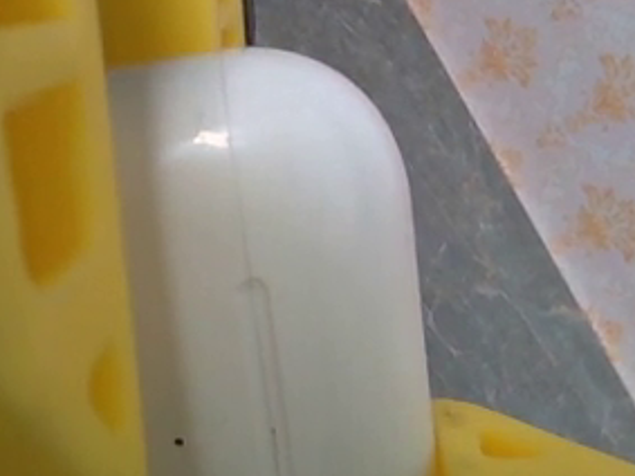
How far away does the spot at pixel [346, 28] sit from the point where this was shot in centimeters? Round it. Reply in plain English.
From where the picture was taken, the spot at pixel [346, 28] is about 63 cm away.

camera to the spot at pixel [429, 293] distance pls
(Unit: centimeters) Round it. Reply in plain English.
Along the camera's viewing axis, the spot at pixel [429, 293] is 57 cm out.

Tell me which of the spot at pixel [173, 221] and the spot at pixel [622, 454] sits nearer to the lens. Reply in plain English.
Of the spot at pixel [622, 454] and the spot at pixel [173, 221], the one nearer the lens is the spot at pixel [173, 221].

